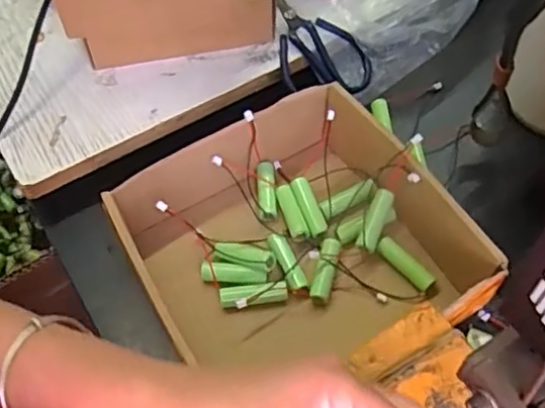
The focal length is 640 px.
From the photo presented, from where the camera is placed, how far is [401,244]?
484 millimetres

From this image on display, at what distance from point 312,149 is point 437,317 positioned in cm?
23.1

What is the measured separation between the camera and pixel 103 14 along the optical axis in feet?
1.611

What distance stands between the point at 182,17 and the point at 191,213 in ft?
0.515

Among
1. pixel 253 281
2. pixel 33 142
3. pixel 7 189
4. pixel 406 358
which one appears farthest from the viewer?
pixel 7 189

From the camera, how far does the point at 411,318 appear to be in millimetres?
357

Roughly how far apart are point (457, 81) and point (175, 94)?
258mm

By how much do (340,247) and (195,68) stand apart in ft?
0.686

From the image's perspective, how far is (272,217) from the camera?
50.3 cm

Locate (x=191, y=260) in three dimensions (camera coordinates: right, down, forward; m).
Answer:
(-0.063, 0.044, 0.497)

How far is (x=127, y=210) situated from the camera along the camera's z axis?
478 millimetres

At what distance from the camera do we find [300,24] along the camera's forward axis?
1.869ft

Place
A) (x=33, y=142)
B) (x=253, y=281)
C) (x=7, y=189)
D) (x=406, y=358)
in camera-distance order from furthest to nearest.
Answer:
(x=7, y=189) → (x=33, y=142) → (x=253, y=281) → (x=406, y=358)

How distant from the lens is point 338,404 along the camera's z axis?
272 millimetres

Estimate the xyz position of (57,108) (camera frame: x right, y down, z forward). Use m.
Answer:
(-0.183, -0.081, 0.540)

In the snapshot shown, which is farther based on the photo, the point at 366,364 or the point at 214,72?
the point at 214,72

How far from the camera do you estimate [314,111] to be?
1.672ft

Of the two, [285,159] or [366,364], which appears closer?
[366,364]

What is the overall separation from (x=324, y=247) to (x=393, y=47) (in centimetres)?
19.4

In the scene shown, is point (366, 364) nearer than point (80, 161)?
Yes

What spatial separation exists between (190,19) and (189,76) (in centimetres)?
5.6

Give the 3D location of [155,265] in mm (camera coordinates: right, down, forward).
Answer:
(-91, 47, 495)

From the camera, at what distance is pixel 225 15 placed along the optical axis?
1.715ft
